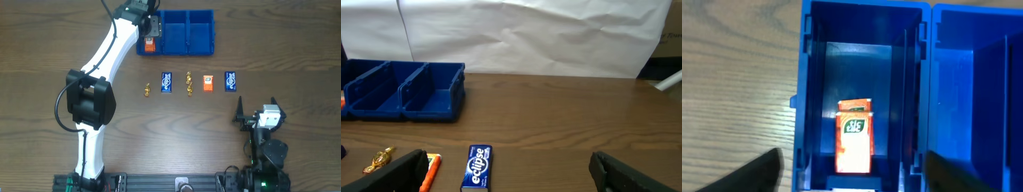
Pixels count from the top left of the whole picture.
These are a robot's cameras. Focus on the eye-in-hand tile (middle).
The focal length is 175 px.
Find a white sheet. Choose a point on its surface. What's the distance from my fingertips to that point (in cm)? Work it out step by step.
Where the fingertips would meet: pixel (511, 151), depth ≈ 9.9 cm
White sheet: pixel (517, 36), depth ≈ 54.4 cm
Ahead = object depth - fingertip depth = 54.4 - 9.9 = 44.5 cm
Right of the fingertips ≈ 2.0 cm
Down from the fingertips ≈ -22.0 cm
Total distance = √(ahead² + right² + down²) = √(44.5² + 2.0² + (-22.0)²) = 49.7 cm
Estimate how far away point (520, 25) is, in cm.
52.6
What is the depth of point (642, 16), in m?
0.53
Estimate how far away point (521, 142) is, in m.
0.34
